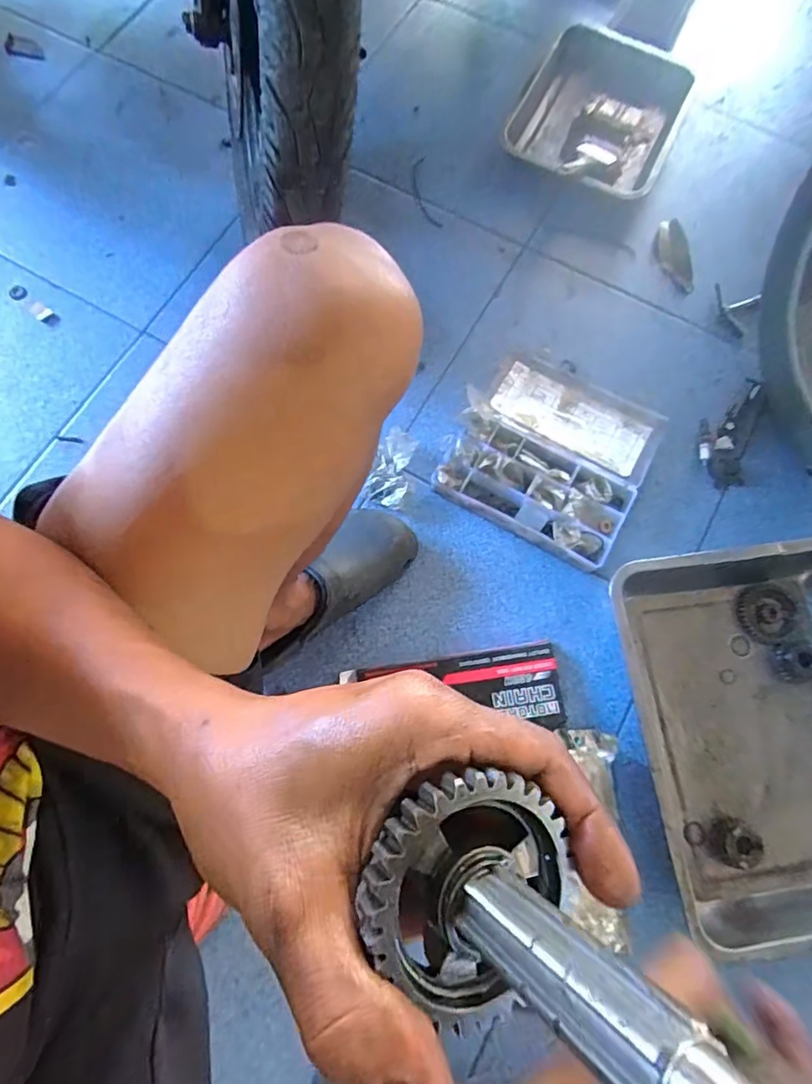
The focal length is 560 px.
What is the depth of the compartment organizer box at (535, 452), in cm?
71.4
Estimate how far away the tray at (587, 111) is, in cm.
87.8
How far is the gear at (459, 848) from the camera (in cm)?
15.1
